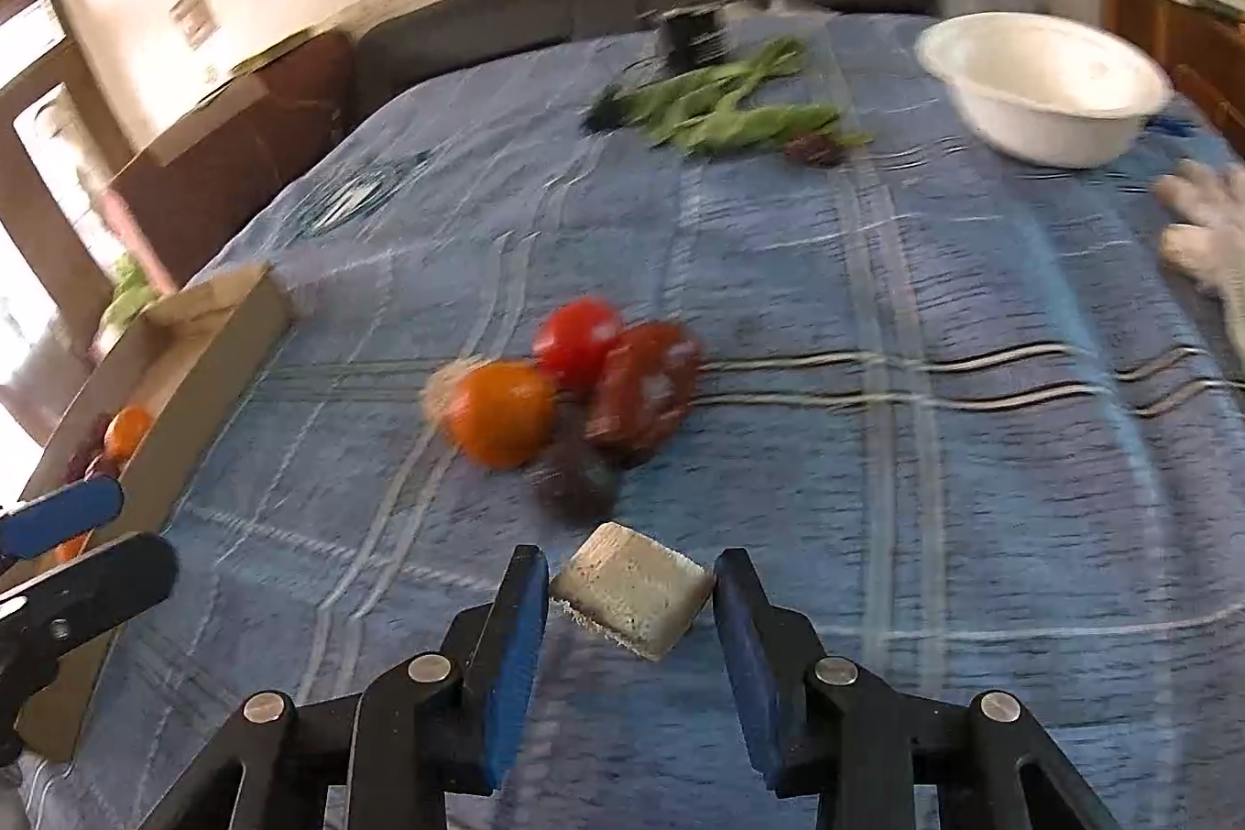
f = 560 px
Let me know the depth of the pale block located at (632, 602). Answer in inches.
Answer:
4.3 in
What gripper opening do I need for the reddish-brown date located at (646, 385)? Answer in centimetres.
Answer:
2.8 cm
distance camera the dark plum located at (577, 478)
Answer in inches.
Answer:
5.9 in
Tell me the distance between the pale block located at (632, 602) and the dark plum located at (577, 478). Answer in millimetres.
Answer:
49 mm
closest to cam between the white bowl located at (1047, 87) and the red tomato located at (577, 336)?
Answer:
the red tomato
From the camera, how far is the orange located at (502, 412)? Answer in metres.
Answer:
0.162 m
